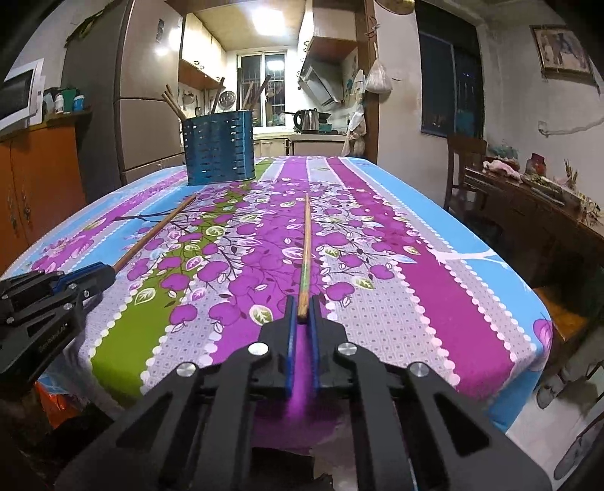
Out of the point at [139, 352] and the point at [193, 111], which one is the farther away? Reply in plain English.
Ranking the point at [139, 352] and the point at [193, 111] by depth, the farther comes out as the point at [193, 111].
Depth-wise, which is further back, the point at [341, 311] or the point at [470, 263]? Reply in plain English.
Checking the point at [341, 311] against the point at [470, 263], the farther from the camera turns out to be the point at [470, 263].
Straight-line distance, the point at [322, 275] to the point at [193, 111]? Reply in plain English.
Measured in 3D, the distance from the point at [322, 275] to the point at [193, 111] is 336.1 cm.
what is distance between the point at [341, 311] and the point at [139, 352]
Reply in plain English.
The point at [341, 311] and the point at [139, 352] are 12.2 cm apart.
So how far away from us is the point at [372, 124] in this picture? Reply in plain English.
Measured from the camera, the point at [372, 124] is 138.0 cm away.
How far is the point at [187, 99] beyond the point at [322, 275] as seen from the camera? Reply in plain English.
The camera's distance to the point at [187, 99] is greater than its distance to the point at [322, 275] by 209.6 cm.
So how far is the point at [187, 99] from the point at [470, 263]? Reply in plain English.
The point at [187, 99] and the point at [470, 263] sit about 332.2 cm from each other.
